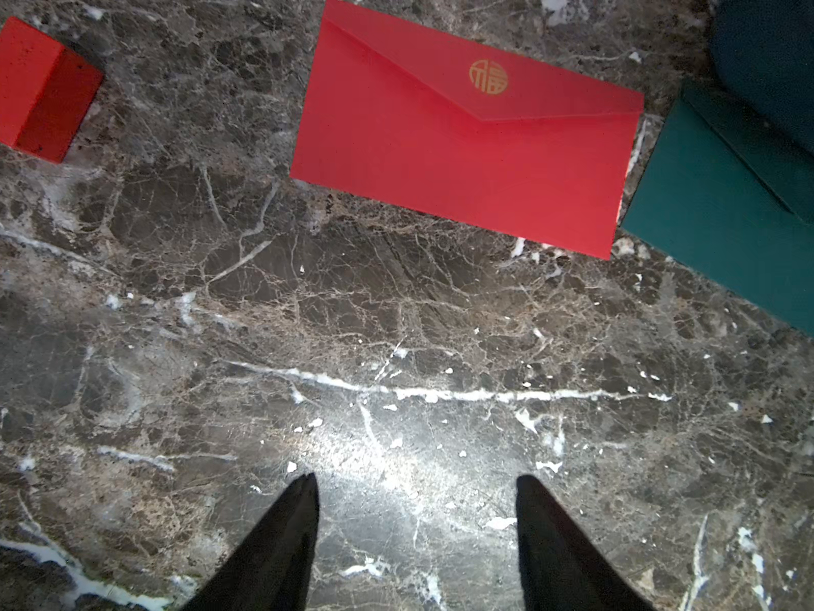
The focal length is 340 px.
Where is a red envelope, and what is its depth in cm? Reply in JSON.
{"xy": [457, 153], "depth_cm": 22.7}
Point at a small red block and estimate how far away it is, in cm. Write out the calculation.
Pixel: (29, 89)
Edge pixels: (7, 145), (59, 42)
Size in pixels = √((59 − 7)² + (145 − 42)²) = 115 px
Actual size ≈ 5.8 cm
Depth = focal length × actual size / size in pixels = 340 × 5.8 / 115 = 17.1 cm
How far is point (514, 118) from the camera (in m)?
0.228
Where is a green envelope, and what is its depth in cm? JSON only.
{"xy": [753, 248], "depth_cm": 24.7}
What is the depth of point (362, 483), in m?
0.227
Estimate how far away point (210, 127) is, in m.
0.214
